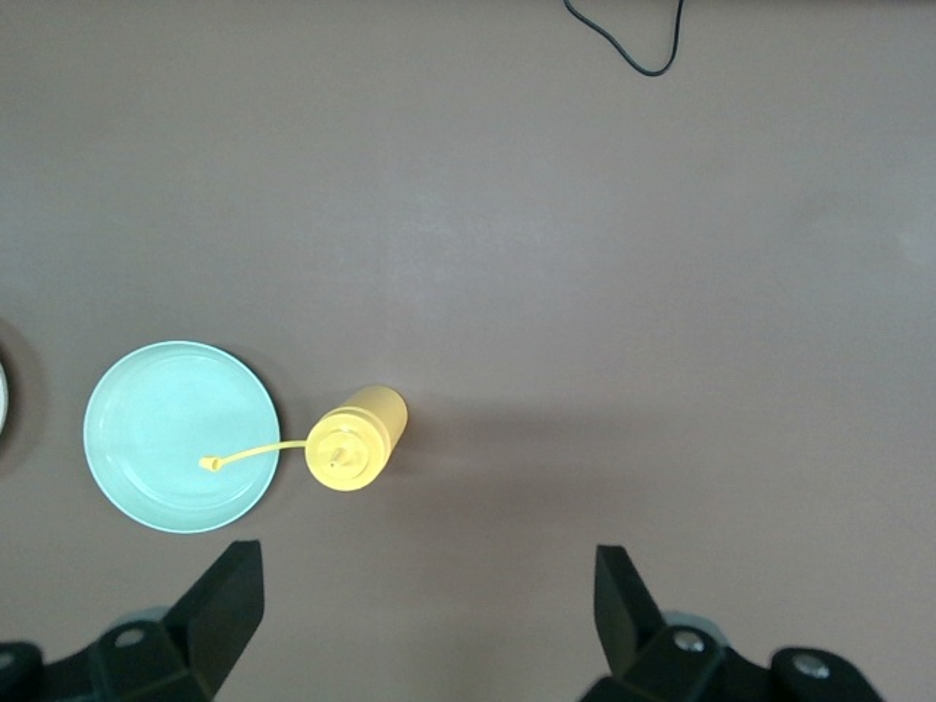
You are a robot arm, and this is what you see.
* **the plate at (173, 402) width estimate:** 19.4 centimetres
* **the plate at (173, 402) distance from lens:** 58.6 centimetres
